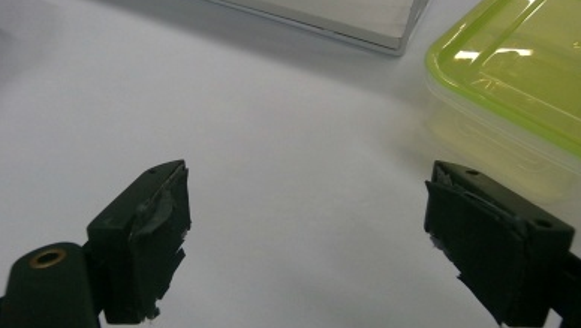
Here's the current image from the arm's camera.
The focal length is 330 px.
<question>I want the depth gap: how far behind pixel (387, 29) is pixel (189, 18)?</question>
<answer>39 mm</answer>
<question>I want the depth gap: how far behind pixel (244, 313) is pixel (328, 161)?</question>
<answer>44 mm</answer>
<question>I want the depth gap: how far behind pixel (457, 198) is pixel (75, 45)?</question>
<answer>182 mm</answer>
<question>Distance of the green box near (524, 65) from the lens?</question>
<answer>229 mm</answer>
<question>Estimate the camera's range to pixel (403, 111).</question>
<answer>213 mm</answer>
